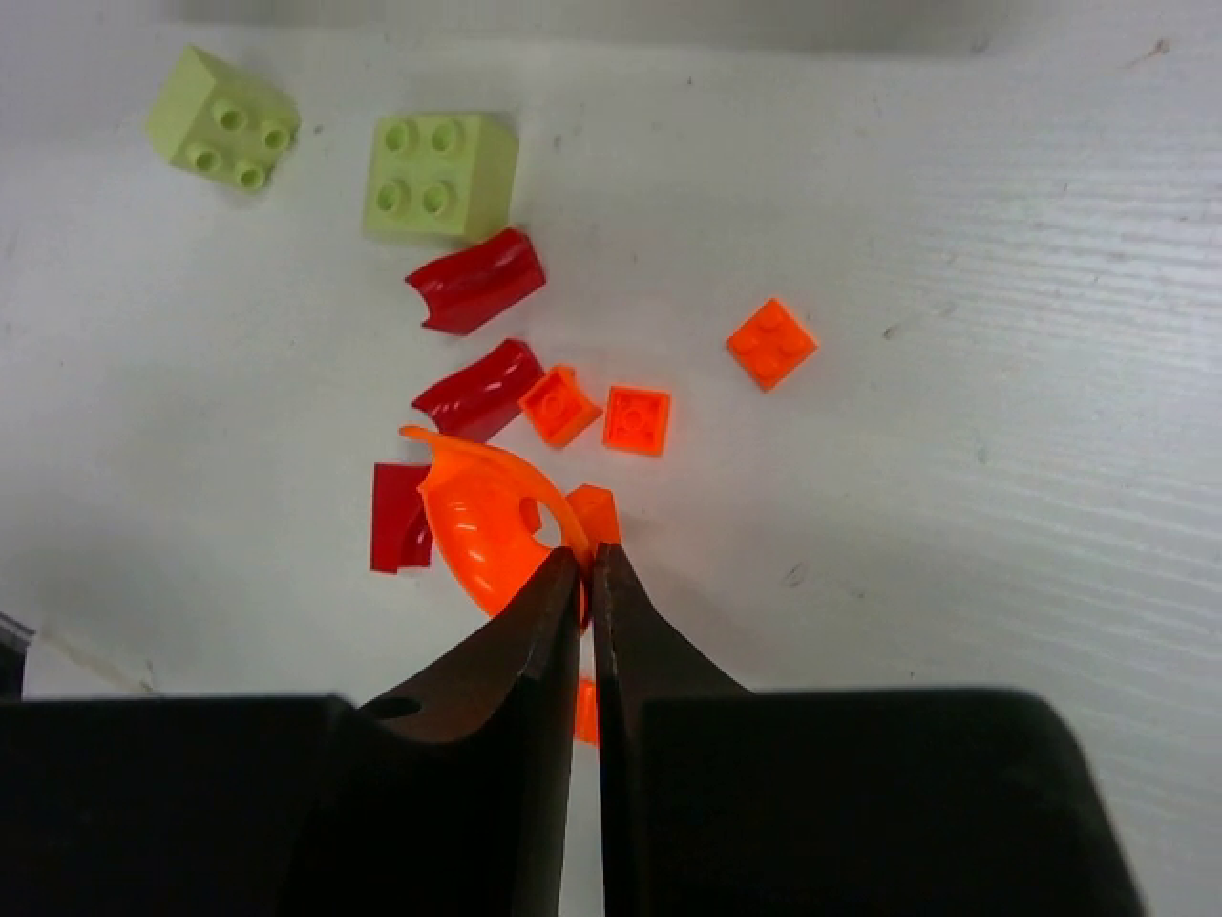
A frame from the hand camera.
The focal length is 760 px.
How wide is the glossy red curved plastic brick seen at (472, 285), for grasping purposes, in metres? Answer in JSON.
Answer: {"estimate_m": 0.020}
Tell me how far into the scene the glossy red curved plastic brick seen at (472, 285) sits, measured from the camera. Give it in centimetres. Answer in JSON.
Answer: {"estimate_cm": 20.6}
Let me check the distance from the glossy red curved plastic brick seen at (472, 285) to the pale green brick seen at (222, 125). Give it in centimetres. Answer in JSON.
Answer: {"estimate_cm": 10.3}
